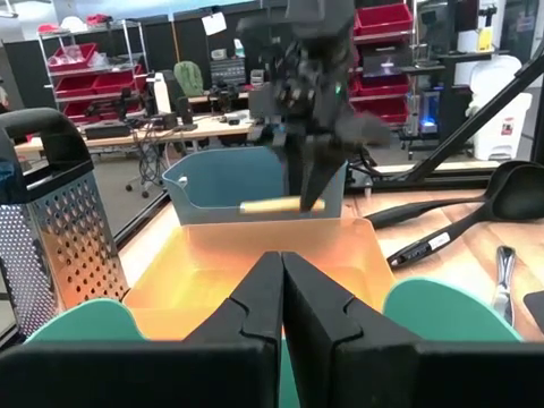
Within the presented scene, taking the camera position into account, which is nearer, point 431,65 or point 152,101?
point 152,101

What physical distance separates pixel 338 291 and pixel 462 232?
540mm

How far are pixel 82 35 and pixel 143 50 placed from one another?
31.34 inches

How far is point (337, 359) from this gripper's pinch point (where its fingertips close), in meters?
0.054

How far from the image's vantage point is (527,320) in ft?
1.238

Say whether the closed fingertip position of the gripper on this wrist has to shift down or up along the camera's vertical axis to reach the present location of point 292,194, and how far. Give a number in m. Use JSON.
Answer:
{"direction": "up", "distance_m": 0.031}

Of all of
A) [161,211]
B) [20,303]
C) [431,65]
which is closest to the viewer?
[20,303]

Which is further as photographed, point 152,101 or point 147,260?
point 152,101

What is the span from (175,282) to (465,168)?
61.8cm

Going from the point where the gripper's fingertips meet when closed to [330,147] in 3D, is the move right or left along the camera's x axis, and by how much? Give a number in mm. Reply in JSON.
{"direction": "right", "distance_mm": 57}

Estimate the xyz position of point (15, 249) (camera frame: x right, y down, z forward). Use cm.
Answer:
(-23.8, 4.2, 32.2)

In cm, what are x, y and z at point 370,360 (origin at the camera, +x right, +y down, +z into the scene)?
(1.2, 1.9, 4.5)

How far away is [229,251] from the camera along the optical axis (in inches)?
19.99

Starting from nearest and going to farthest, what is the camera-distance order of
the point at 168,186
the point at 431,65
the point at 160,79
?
the point at 168,186, the point at 160,79, the point at 431,65

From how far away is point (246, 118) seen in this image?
2366 millimetres

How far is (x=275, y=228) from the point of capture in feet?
1.621

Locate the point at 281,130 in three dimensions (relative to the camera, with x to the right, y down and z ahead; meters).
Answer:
(0.010, -0.083, 0.419)

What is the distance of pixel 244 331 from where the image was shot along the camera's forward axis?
0.061m

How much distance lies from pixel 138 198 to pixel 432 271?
3196 mm

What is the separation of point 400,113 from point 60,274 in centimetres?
402.6

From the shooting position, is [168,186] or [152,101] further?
[152,101]

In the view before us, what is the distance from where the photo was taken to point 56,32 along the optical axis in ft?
13.686

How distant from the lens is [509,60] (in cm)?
348.1

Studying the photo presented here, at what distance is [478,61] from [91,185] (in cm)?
403.1

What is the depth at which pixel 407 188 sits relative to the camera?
2.428ft

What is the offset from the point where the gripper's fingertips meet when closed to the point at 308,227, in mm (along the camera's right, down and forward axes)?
(45, 11, 382)

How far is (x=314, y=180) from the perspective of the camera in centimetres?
40.0
